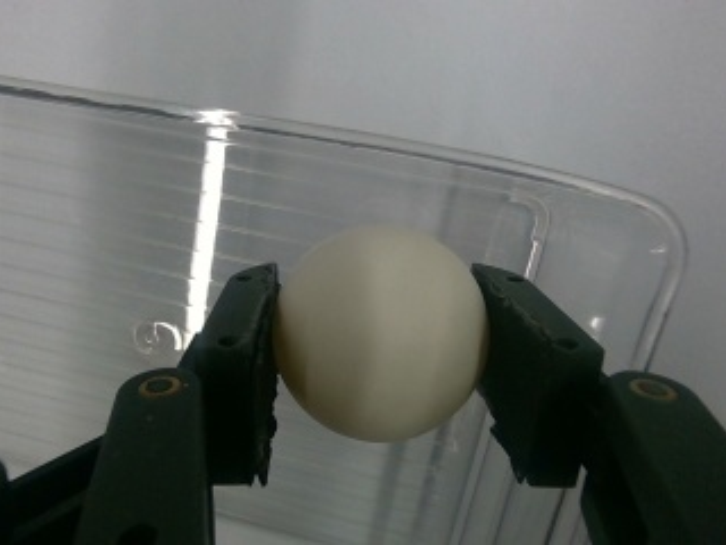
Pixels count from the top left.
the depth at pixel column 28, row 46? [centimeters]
16.3 centimeters
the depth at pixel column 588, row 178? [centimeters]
16.0 centimeters
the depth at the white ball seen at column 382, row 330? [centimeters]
8.0 centimeters
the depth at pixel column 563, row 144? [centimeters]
15.8 centimeters
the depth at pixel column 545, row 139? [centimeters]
15.8 centimeters
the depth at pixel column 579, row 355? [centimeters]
7.1 centimeters
